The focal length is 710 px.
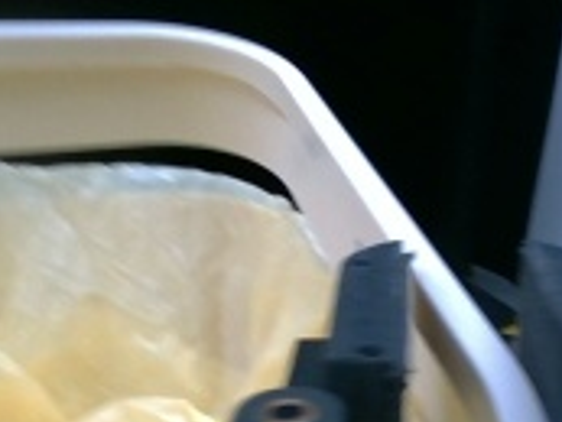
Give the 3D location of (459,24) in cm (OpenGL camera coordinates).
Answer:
(39.0, 40.5, -151.4)

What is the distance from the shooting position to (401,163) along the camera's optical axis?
1753 mm

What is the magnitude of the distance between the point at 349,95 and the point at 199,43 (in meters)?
1.439

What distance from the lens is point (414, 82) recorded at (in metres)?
1.664

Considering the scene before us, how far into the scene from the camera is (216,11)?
143.1cm

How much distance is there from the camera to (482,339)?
9.8 cm

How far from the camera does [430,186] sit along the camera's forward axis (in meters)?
1.763

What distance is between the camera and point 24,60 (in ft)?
0.716

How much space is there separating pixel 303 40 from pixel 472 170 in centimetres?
48.5

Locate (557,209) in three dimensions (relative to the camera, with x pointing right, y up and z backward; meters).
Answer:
(0.739, 0.007, -1.801)

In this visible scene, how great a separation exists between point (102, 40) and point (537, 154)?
1445 mm

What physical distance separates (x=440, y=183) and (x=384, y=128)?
0.189 meters

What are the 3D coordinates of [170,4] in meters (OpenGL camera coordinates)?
(-0.196, 0.380, -1.385)

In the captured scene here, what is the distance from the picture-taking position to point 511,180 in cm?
159.0

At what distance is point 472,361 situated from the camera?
92 mm

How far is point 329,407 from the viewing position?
2.77 inches
